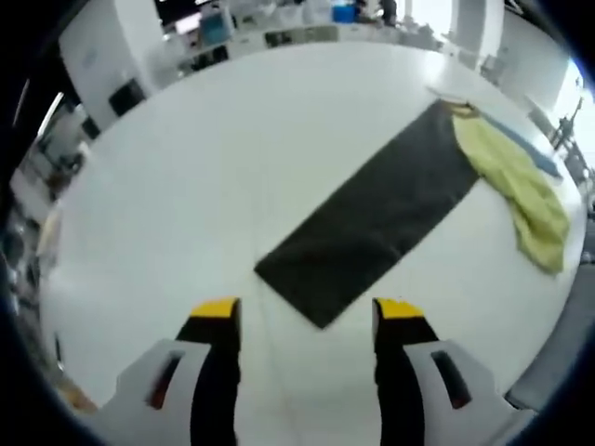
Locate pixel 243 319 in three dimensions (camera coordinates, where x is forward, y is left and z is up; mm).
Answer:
(158, 56, -92)

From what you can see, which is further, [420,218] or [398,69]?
[398,69]

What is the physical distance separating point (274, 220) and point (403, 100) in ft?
1.138

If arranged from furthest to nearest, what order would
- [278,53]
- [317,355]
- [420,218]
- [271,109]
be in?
[278,53] > [271,109] > [420,218] > [317,355]

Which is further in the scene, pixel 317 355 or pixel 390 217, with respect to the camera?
pixel 390 217

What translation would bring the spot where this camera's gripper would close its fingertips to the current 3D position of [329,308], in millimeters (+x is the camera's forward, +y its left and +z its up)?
(33, -24, -27)

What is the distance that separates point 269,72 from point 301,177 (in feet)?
1.371

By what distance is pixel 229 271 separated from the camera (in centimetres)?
18.1

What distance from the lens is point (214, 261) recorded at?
0.187 m

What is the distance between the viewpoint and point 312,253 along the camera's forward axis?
0.600 feet

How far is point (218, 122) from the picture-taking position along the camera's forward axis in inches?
12.48

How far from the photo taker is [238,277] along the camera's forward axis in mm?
178

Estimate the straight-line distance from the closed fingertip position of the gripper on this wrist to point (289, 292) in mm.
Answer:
46

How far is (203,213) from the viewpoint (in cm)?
21.8

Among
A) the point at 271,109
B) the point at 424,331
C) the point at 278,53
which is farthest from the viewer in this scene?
the point at 278,53

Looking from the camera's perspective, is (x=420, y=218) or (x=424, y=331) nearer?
(x=424, y=331)

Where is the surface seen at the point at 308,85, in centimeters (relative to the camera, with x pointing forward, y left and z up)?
(35.6, -0.8, 28.6)

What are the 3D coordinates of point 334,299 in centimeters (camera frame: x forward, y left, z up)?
(16.0, -2.6, -7.0)

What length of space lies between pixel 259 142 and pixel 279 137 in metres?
0.029

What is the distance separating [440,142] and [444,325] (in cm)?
26.2

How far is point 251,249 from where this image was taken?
0.190 metres

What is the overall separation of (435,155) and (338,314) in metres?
0.248

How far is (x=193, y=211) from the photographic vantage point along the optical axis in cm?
22.1

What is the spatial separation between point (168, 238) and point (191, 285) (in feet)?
0.248

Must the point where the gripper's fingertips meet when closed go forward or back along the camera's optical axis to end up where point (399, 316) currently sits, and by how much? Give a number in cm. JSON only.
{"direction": "back", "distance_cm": 4.5}

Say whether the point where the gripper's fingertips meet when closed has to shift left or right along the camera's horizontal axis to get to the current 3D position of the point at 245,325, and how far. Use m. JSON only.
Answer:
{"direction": "left", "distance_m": 0.051}

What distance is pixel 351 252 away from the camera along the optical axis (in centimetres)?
17.9
